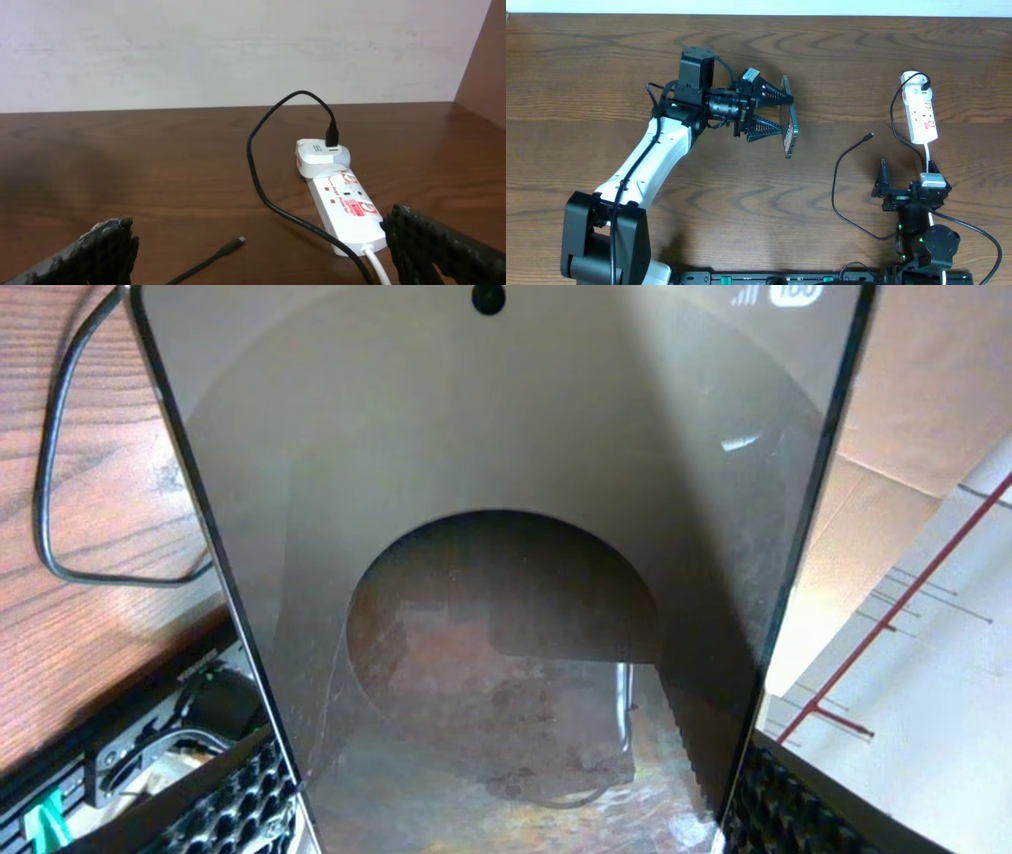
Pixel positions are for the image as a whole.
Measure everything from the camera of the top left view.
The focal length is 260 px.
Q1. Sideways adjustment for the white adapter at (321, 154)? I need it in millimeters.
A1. Close to 95 millimeters to the right.

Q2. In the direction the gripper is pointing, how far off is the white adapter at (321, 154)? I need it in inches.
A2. Around 9.5 inches to go.

